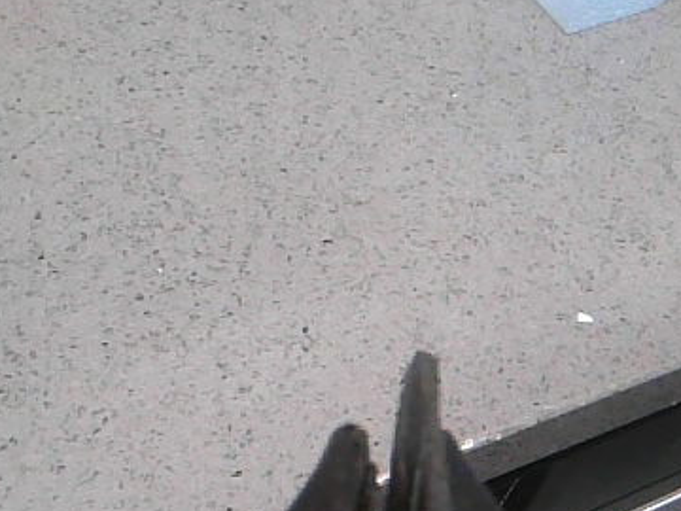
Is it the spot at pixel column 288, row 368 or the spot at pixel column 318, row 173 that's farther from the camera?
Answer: The spot at pixel column 318, row 173, I'd say.
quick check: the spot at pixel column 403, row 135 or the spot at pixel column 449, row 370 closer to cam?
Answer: Closer: the spot at pixel column 449, row 370
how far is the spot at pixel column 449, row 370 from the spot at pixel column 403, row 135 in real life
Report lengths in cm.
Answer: Just about 11.6 centimeters.
